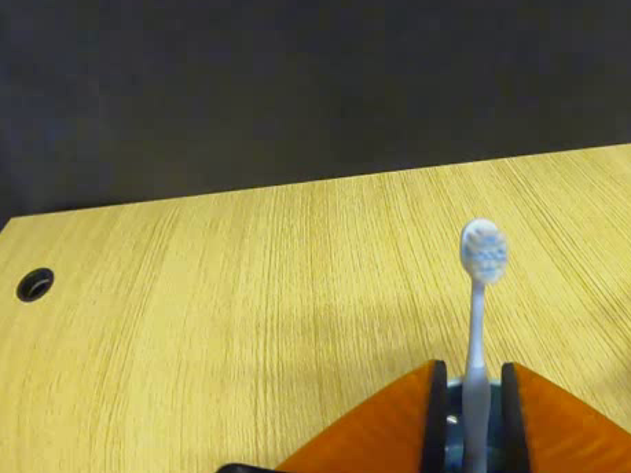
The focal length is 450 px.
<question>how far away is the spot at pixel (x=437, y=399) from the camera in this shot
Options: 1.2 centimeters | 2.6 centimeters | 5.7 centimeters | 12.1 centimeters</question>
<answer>12.1 centimeters</answer>
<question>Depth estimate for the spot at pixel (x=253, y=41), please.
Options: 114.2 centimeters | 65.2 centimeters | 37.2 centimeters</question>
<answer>37.2 centimeters</answer>
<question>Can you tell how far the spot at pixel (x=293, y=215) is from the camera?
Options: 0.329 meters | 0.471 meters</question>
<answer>0.471 meters</answer>
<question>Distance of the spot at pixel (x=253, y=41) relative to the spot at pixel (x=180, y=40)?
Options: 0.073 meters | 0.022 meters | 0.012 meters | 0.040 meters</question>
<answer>0.073 meters</answer>
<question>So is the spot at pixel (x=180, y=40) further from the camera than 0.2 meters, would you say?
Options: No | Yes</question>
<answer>Yes</answer>
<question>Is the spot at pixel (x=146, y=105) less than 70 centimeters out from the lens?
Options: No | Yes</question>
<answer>Yes</answer>
